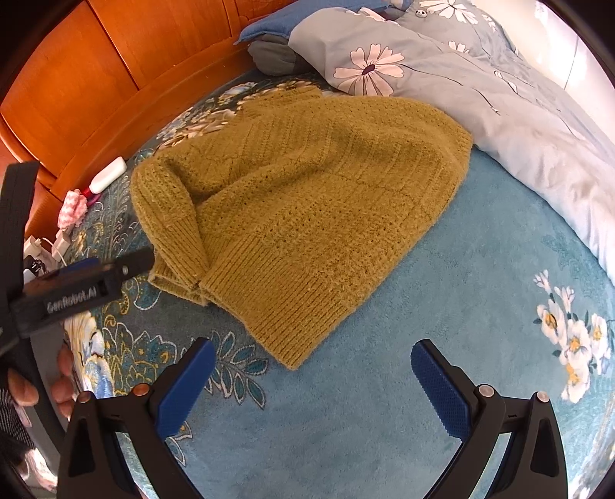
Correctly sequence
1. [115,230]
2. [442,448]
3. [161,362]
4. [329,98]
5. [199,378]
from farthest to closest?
[115,230]
[329,98]
[161,362]
[442,448]
[199,378]

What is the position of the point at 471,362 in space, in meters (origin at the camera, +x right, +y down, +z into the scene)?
(0.140, 0.080, 0.163)

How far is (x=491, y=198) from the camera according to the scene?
0.732 feet

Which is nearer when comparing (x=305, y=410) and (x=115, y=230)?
(x=305, y=410)

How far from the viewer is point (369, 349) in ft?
0.59

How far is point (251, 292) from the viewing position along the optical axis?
199 mm

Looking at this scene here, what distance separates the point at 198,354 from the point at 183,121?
0.49m

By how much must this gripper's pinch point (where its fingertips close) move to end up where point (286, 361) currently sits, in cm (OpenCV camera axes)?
(-2.0, 3.0, 3.7)

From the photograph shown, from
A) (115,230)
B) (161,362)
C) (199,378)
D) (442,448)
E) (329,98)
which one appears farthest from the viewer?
(115,230)

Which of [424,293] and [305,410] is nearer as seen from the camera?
[305,410]

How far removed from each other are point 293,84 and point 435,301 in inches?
17.27

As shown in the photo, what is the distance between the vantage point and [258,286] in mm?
200

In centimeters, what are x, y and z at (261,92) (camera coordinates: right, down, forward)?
(-9.5, -34.2, 35.1)

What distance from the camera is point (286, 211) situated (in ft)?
0.69

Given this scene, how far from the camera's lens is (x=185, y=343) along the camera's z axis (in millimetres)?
199

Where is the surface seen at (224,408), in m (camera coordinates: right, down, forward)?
(-0.076, 0.120, 0.173)

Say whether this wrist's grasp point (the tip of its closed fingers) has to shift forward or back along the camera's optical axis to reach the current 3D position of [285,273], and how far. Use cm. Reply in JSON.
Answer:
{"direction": "forward", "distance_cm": 6.8}

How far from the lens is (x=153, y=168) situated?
19.2 cm

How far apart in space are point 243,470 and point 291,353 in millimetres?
124

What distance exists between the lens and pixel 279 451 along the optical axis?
15.5 centimetres

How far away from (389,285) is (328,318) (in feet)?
0.21

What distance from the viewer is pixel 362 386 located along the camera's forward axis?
0.17 m

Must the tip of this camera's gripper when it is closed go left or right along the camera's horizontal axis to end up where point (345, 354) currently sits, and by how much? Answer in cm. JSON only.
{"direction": "right", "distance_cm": 2.6}

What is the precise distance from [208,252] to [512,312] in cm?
31.4

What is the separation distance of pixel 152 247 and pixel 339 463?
31.1 centimetres

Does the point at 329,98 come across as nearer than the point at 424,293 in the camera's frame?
No

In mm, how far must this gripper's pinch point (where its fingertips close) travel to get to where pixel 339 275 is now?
62
